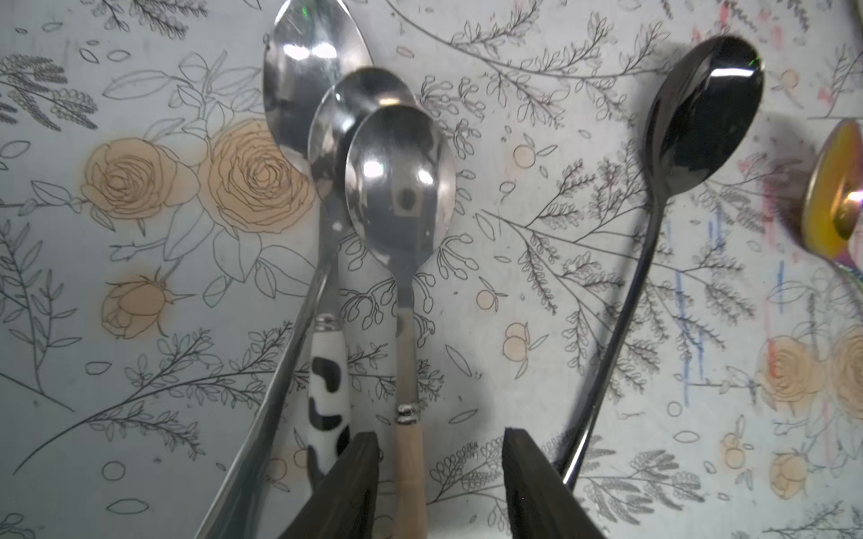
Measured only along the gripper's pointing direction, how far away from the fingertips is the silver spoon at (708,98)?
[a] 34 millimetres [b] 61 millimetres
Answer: [b] 61 millimetres
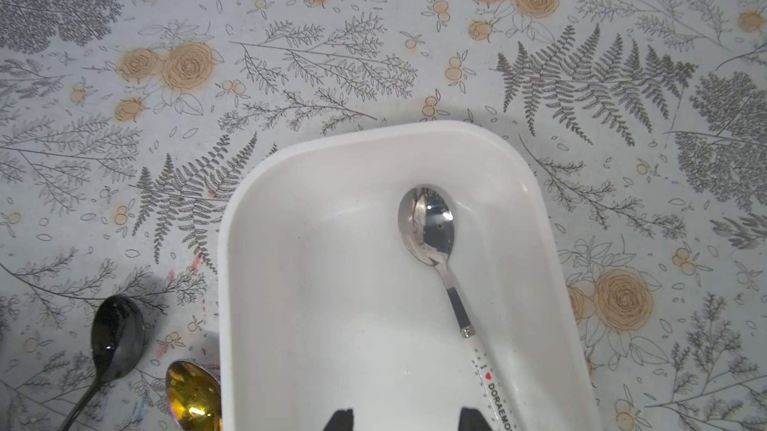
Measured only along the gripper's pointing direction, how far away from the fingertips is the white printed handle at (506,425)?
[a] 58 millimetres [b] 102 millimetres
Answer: [a] 58 millimetres
